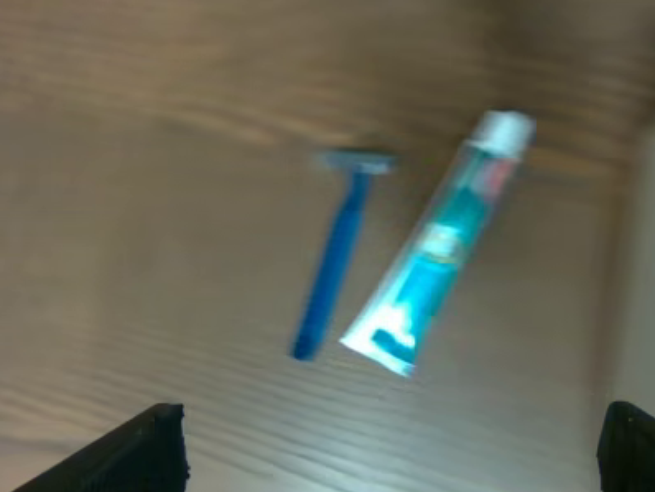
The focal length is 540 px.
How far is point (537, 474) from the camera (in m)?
0.270
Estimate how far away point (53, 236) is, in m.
0.312
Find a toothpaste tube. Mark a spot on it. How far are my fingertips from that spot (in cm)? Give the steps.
Where the fingertips would meet: pixel (376, 434), depth ≈ 9.5 cm
Toothpaste tube: pixel (387, 331), depth ≈ 27.4 cm
Forward = object depth - fingertip depth = 27.4 - 9.5 = 17.9 cm
Right of the fingertips ≈ 0.4 cm
Down from the fingertips ≈ 1.1 cm
Straight-line distance = √(forward² + right² + down²) = √(17.9² + 0.4² + 1.1²) = 17.9 cm
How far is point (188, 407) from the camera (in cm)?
29.2
